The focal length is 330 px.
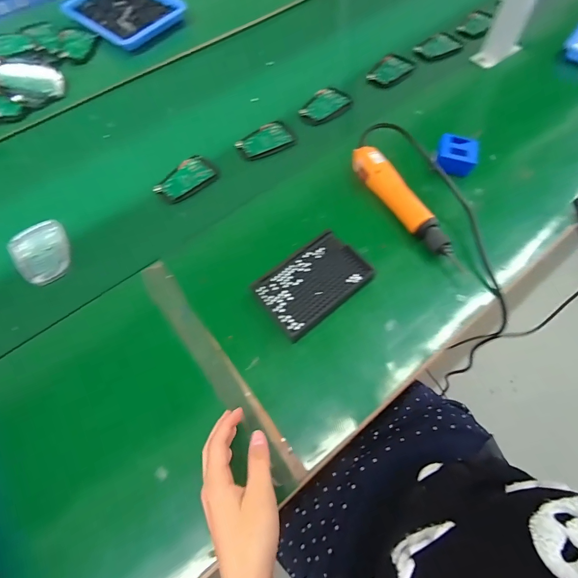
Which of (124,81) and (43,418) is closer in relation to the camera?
(43,418)

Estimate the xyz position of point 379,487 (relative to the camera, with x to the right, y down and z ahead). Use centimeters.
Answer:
(11.4, 24.5, 40.9)

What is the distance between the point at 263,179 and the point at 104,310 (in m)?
0.389

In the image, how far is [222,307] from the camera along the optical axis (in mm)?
715

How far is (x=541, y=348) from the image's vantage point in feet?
3.119

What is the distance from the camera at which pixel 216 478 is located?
0.904 feet

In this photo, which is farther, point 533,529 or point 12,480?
point 12,480

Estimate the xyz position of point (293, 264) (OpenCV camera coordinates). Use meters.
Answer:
(0.008, -0.033, 0.444)

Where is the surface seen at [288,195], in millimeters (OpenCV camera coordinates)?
(2, -204, 720)

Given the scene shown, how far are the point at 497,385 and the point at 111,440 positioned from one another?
3.606 feet

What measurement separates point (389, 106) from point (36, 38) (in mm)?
785

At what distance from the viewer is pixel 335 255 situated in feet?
1.445

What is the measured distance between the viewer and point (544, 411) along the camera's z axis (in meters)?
0.978

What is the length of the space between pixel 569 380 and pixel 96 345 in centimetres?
118.5

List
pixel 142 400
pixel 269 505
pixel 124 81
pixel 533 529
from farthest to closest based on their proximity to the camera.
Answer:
pixel 124 81 > pixel 142 400 > pixel 269 505 > pixel 533 529

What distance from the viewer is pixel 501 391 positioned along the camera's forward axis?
41.21 inches

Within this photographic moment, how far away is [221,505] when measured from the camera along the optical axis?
261mm

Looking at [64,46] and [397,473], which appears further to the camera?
[64,46]

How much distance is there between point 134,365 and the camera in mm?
559

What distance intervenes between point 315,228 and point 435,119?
1.332 ft

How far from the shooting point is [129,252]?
0.621 metres

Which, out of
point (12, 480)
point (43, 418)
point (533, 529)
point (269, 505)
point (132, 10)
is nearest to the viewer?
point (533, 529)

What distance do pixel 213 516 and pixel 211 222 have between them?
0.545m
